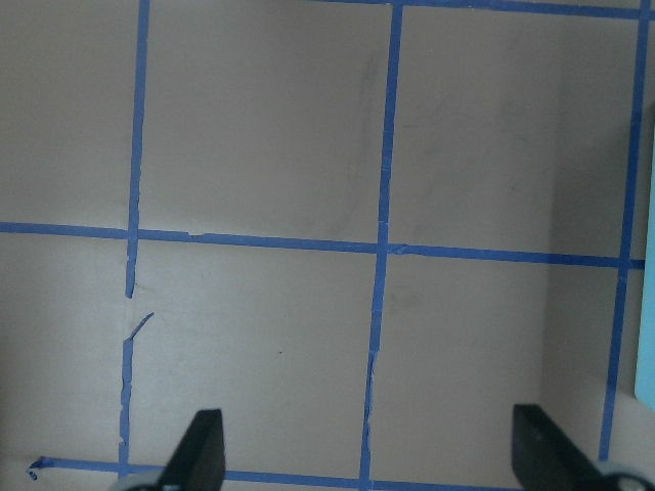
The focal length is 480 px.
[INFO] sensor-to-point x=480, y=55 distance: 45.6 cm.
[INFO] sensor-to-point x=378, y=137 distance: 46.2 cm.
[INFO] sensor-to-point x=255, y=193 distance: 46.7 cm.
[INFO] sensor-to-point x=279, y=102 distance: 46.1 cm.
